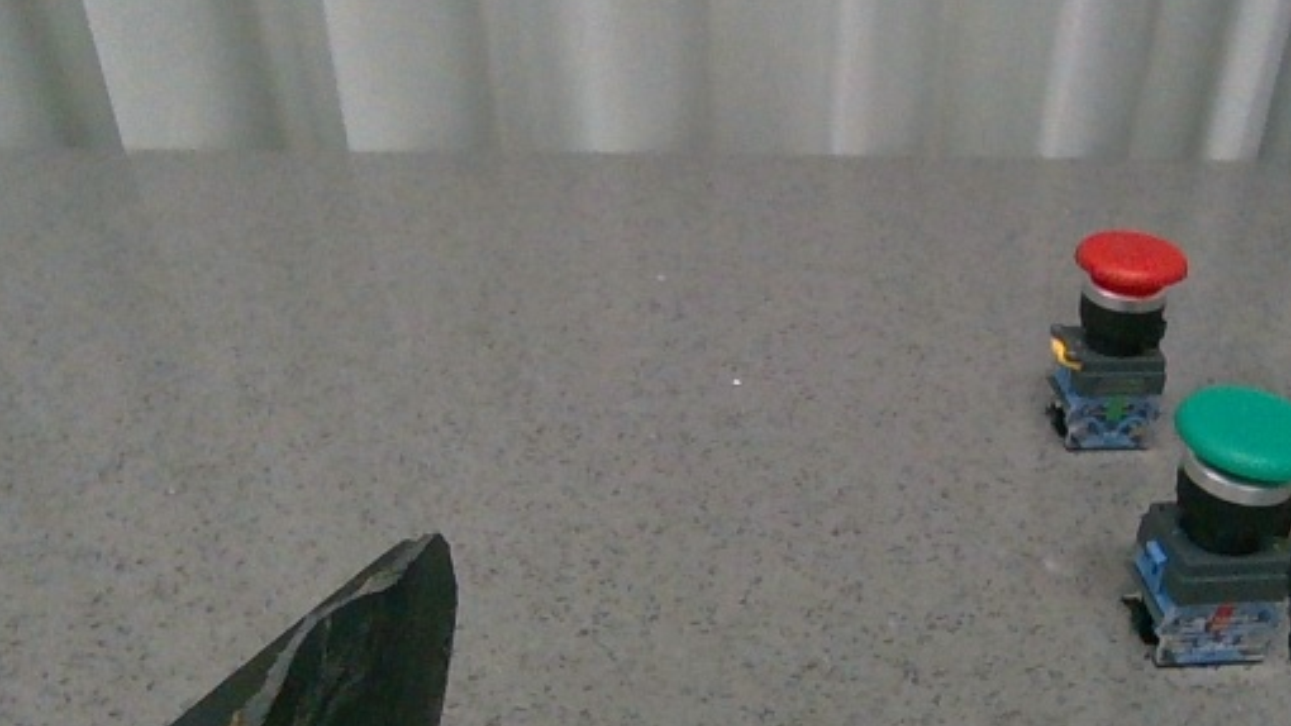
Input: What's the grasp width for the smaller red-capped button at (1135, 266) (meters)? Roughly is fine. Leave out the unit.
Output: 0.04
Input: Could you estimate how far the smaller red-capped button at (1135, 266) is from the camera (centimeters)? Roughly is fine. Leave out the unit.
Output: 34
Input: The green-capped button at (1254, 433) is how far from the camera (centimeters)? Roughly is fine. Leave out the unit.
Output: 26
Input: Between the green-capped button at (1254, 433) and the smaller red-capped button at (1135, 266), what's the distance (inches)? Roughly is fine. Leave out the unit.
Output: 4
